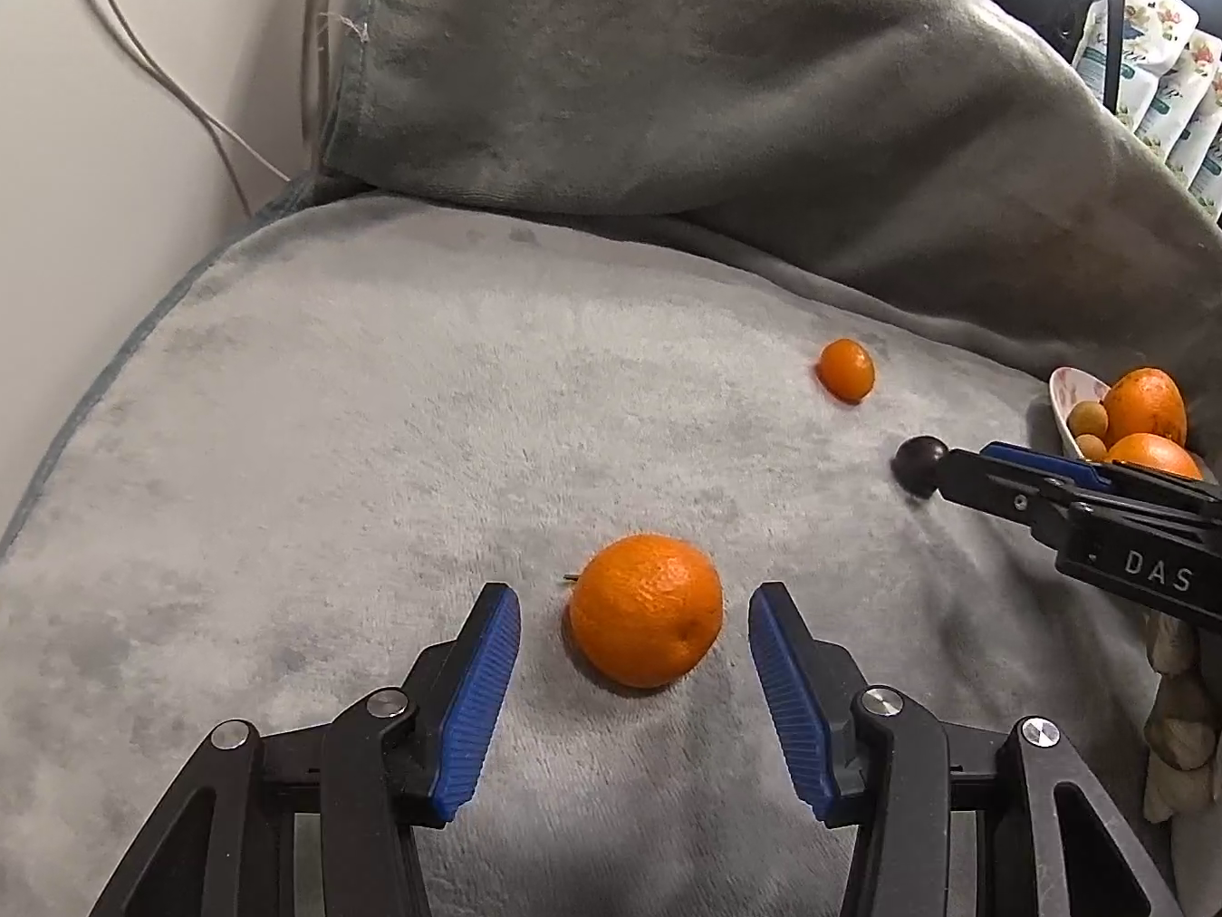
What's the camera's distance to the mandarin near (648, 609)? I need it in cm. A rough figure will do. 12 centimetres.
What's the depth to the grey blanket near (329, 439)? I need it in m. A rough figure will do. 0.15 metres.
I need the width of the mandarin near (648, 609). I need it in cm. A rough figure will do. 4 centimetres.
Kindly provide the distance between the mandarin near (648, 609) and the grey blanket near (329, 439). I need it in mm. 111 millimetres.
